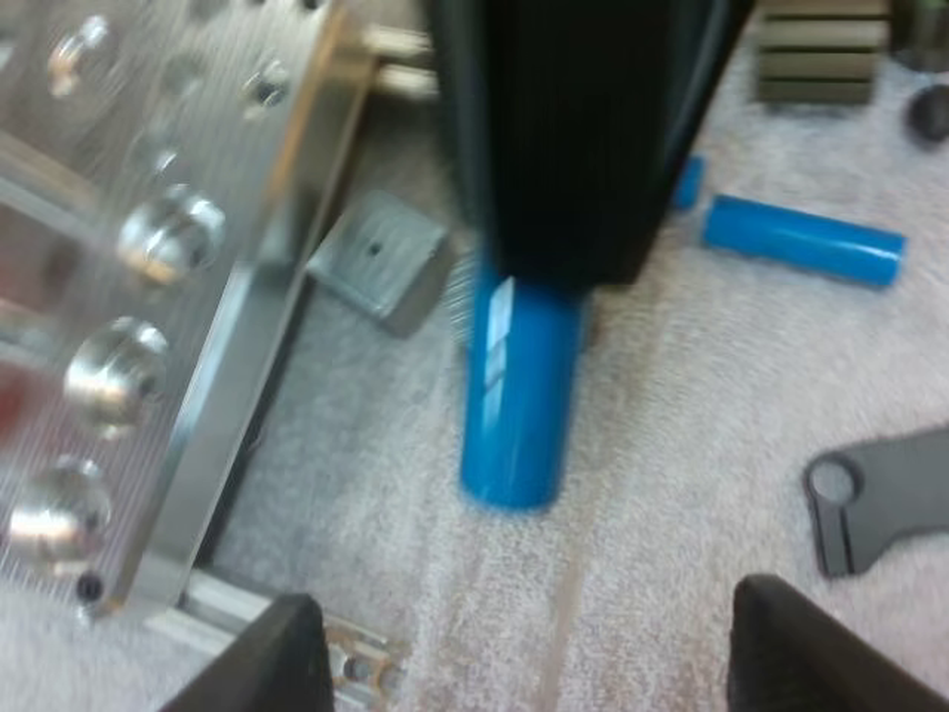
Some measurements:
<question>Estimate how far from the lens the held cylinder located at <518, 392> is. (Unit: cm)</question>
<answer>13 centimeters</answer>
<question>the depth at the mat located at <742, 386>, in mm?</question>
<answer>314 millimeters</answer>
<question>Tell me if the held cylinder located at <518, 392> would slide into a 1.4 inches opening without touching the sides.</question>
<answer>yes</answer>
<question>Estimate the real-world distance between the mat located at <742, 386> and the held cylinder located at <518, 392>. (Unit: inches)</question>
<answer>8 inches</answer>
